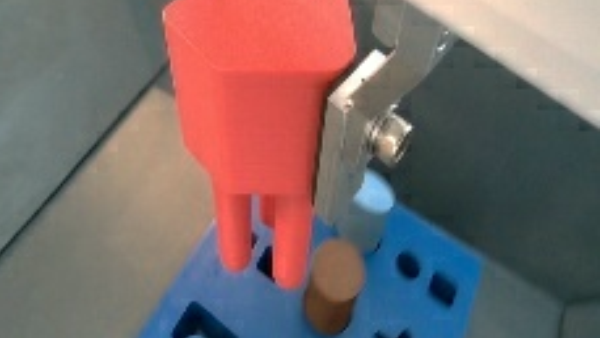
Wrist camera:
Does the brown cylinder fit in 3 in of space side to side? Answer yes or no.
Yes

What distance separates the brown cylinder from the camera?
12 in

